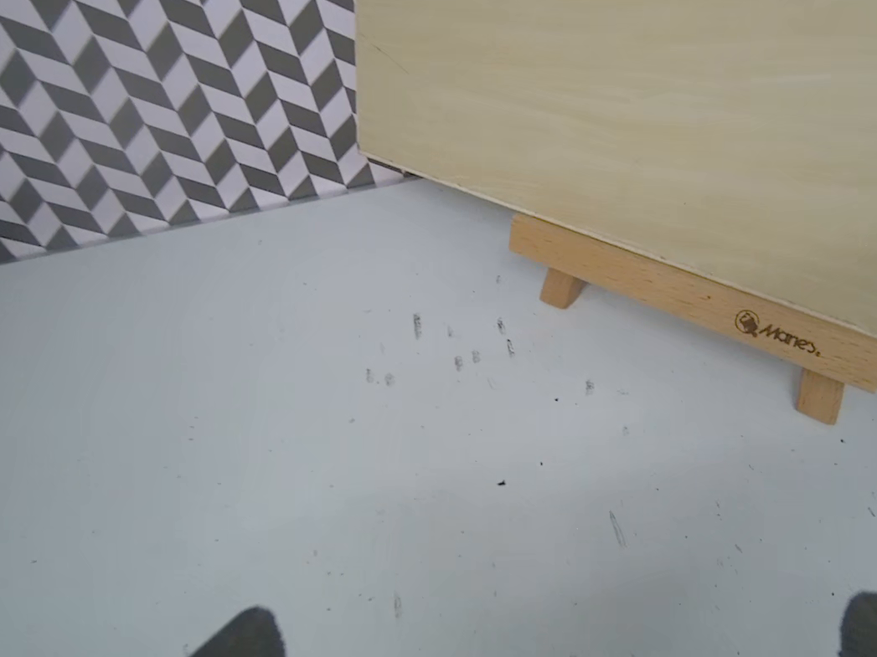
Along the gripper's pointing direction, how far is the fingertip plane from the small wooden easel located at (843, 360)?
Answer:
15.4 cm more.
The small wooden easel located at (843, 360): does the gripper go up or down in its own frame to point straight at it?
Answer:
The gripper should go down.
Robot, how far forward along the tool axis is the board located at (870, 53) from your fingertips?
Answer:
It's 16.8 cm.
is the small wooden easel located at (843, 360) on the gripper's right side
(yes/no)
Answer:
Yes
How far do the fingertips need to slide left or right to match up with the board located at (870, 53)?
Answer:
13.0 cm to the right.
